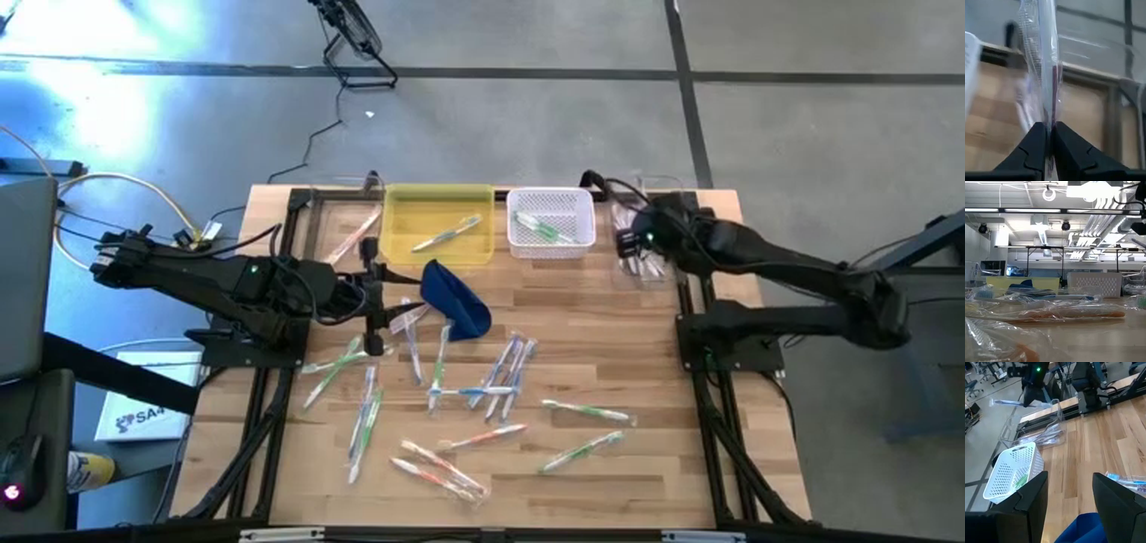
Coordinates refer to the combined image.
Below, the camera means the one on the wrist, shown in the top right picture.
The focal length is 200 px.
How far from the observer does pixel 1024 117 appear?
27.7cm

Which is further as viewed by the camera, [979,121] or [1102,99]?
[1102,99]

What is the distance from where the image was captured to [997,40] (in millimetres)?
1410

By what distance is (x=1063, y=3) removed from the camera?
5.920 ft

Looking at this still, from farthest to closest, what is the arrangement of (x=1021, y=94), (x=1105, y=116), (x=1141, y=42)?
(x=1141, y=42), (x=1105, y=116), (x=1021, y=94)

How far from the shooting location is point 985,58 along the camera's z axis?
31.5 centimetres

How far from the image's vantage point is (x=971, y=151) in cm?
25.2

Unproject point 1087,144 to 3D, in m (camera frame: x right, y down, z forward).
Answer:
(0.012, 0.021, 0.078)

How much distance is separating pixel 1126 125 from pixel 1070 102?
0.301ft

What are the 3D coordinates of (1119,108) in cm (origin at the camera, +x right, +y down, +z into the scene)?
(9.9, 2.9, 31.9)

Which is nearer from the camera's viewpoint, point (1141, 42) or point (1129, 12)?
point (1141, 42)

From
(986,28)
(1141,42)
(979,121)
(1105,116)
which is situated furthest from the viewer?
(1141,42)

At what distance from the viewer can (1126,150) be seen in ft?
0.965

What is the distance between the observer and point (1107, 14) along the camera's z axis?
1.869m

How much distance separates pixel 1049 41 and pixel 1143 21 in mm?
2064

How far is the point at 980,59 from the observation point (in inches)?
12.46

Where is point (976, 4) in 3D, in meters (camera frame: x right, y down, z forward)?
(-0.647, -0.701, 1.536)

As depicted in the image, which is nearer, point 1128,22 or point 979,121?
point 979,121

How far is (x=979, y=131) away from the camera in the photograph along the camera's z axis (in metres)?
0.266

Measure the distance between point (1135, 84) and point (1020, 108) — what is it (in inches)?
7.62

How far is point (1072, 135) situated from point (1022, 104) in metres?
0.209

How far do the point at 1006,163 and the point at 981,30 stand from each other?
1.533 meters

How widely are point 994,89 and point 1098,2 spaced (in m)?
1.890
